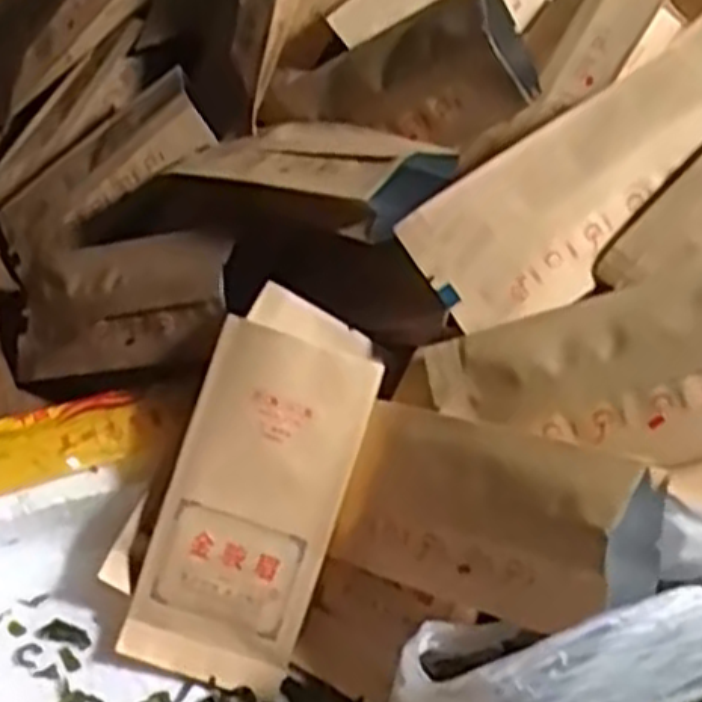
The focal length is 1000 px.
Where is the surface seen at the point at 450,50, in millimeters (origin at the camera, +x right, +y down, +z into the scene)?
(36, -108, 359)

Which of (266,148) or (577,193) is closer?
(577,193)

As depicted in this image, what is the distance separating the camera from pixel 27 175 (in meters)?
0.46

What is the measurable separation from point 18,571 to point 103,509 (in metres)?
0.03

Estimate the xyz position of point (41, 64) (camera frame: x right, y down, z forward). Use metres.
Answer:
(-0.159, -0.147, 0.506)

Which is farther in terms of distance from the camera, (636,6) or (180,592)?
(636,6)

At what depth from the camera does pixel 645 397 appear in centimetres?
28.1

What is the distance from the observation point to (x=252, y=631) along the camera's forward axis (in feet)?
1.02

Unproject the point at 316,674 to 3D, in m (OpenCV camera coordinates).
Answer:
(-0.011, 0.103, 0.321)

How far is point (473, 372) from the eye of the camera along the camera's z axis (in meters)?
0.31

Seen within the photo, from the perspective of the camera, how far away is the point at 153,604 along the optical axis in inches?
12.29

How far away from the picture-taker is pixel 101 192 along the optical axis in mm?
428

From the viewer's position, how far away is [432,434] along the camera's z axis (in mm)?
301

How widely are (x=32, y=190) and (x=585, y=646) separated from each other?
1.067ft

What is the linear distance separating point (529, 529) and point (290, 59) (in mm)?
239

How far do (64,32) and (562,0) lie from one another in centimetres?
25.0

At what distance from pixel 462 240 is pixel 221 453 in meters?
0.10

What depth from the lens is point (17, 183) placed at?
1.510ft

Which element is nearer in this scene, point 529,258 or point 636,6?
point 529,258

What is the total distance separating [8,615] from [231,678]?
76 mm

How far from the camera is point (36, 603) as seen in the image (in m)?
0.33
